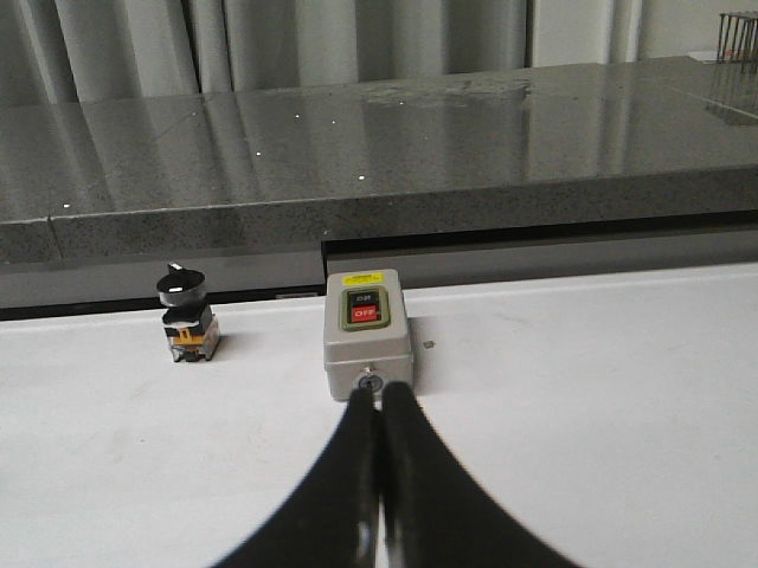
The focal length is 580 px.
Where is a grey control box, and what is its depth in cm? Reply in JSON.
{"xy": [367, 334], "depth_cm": 38.1}
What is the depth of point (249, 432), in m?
0.38
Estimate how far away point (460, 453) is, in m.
0.35
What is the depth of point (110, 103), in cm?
100.8
